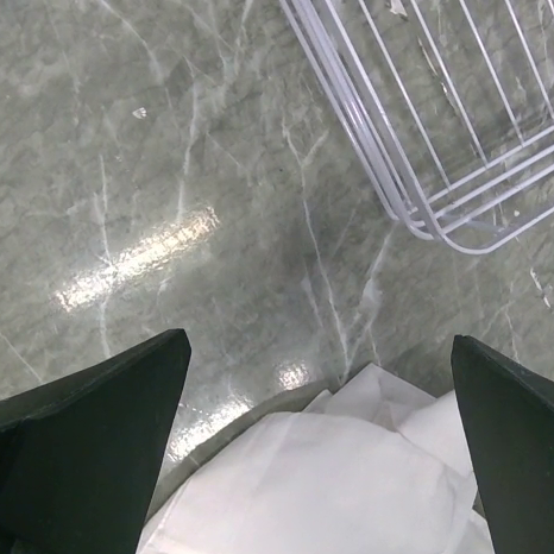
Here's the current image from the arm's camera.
tool tip to the white cloth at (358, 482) ... 159 millimeters
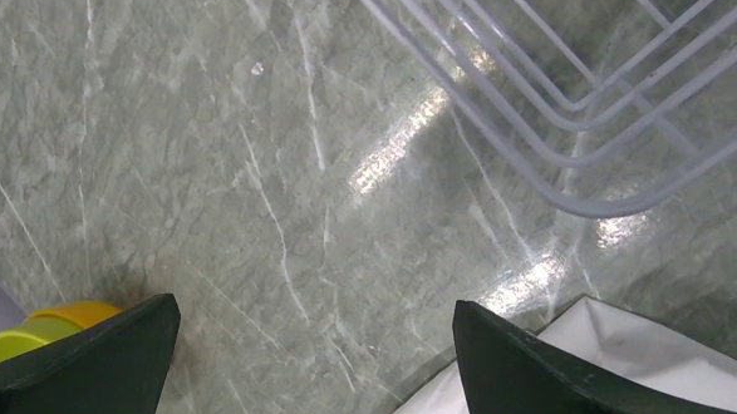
tool tip to the yellow-green bowl at (40, 331) ... 242 millimeters
